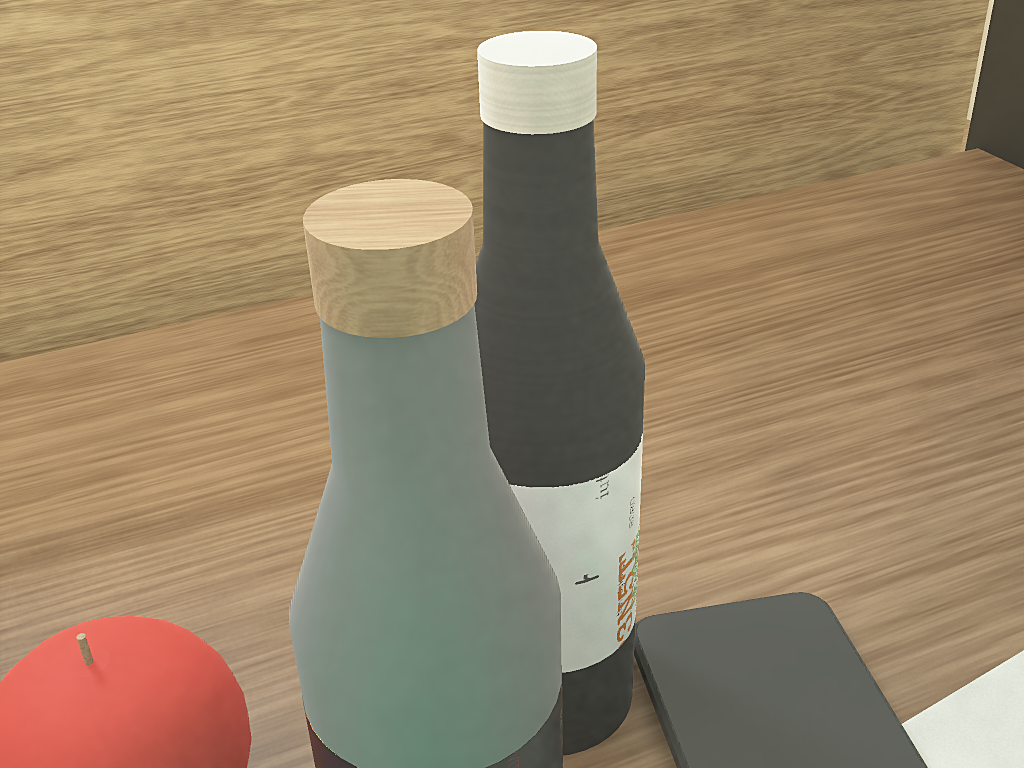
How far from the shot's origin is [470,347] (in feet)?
0.69

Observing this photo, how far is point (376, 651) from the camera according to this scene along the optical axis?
22.6 cm

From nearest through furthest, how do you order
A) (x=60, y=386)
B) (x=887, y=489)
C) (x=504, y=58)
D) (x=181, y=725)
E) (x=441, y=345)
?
(x=441, y=345) → (x=504, y=58) → (x=181, y=725) → (x=887, y=489) → (x=60, y=386)

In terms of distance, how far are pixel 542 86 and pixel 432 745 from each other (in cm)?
15.4

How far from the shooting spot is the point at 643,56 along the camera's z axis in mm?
723

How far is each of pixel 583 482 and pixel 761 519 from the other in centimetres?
18.5

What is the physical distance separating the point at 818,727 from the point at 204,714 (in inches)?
7.83

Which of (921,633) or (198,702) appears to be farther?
(921,633)

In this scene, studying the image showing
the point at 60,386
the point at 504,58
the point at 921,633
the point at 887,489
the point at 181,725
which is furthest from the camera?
the point at 60,386

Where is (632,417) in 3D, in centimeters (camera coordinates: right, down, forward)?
(3.5, 1.0, 32.8)

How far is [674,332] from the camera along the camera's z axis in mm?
621

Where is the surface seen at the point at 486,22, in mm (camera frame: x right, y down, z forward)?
(-15, -212, 670)

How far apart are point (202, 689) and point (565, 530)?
11.6 cm

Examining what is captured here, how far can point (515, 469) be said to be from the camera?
323 mm

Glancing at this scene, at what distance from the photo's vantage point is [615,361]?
0.32 metres

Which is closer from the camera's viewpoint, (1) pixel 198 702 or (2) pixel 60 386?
(1) pixel 198 702

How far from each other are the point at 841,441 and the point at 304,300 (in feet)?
1.03

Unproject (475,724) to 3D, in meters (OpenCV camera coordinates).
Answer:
(-0.007, 0.070, 0.234)

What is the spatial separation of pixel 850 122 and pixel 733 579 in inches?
18.56

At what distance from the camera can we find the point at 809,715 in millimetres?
386

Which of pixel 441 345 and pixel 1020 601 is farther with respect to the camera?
pixel 1020 601

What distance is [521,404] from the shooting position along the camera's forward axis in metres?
0.31

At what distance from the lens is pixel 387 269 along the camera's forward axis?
19.2 cm
